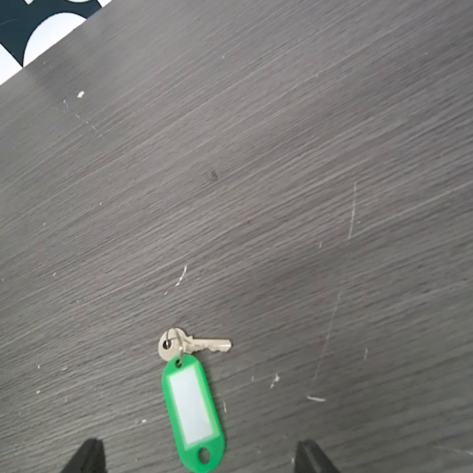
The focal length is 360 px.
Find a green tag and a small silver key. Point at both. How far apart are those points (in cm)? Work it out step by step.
Green tag: pixel (184, 383), depth ≈ 16.8 cm
Small silver key: pixel (177, 343), depth ≈ 18.0 cm
Offset across the image ≈ 1.5 cm
Depth offset = 18.0 − 16.8 = 1.2 cm
Distance = √(offset across the image² + depth offset²) = √(1.5² + 1.2²) = 1.9 cm
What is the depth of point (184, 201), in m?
0.218
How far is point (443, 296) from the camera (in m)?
0.138
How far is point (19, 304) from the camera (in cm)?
25.2
